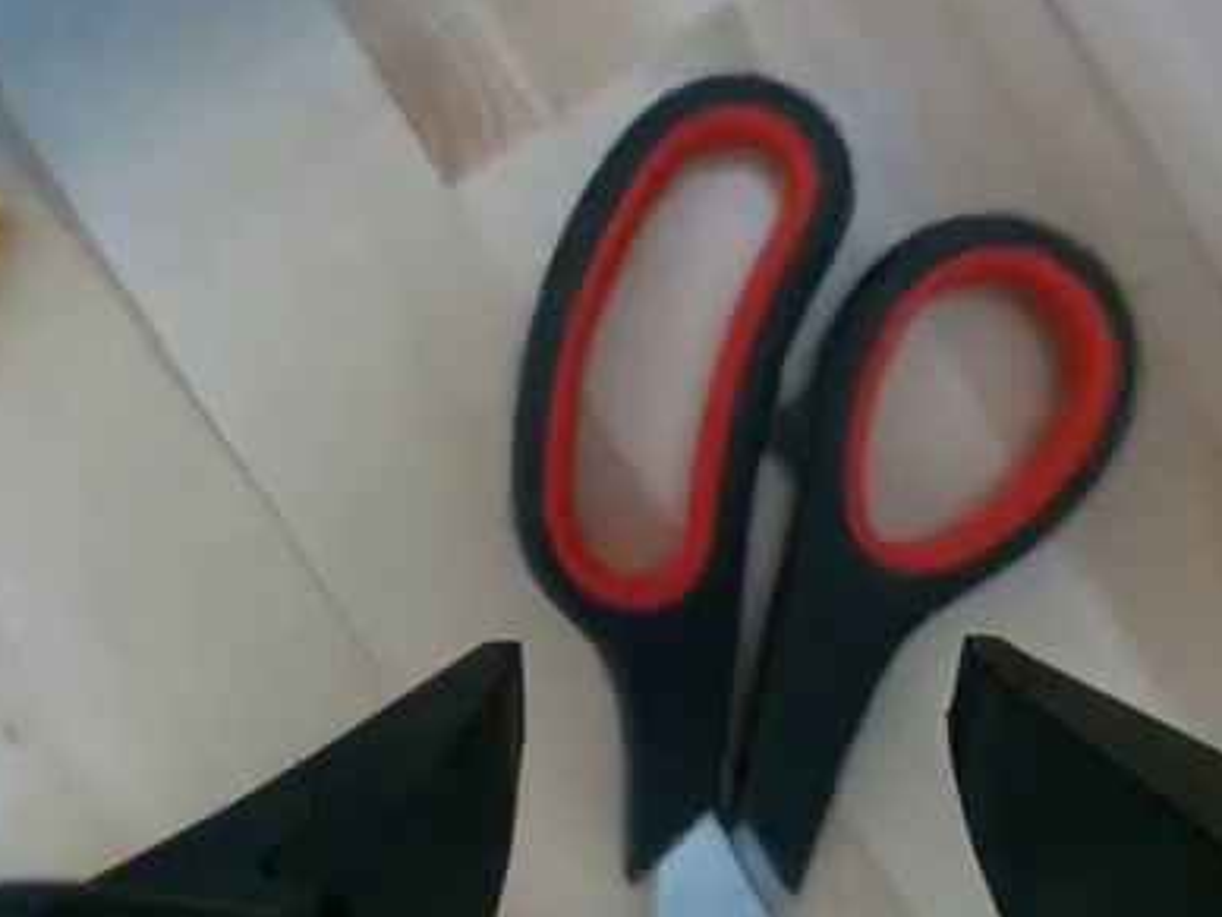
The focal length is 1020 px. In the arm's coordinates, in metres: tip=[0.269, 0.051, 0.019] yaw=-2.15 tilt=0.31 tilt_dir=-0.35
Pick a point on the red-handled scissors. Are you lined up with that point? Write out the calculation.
Red-handled scissors: pixel (729, 801)
Going straight down, the gripper lands at: (742, 646)
Error right in the image ~ -0.001 m
Error up in the image ~ -0.021 m
Image right, in the arm's axes = (cos(yaw), sin(yaw)) = (cos(-2.15), sin(-2.15)) = (-0.547, -0.837)
Image up, in the arm's axes = (-sin(yaw), cos(yaw)) = (0.837, -0.547)
Move = error right * image right + error up * image up = -0.001 * (-0.547, -0.837) + (-0.021) * (0.837, -0.547) = (-0.017, 0.012) m
Target = tip + move = (0.269, 0.051) + (-0.017, 0.012) = (0.252, 0.063) m
Length of the move = sqrt((-0.017)**2 + 0.012**2) = 0.021 m
Lined up (within 0.02 m)? 0.021 >= 0.02, so no
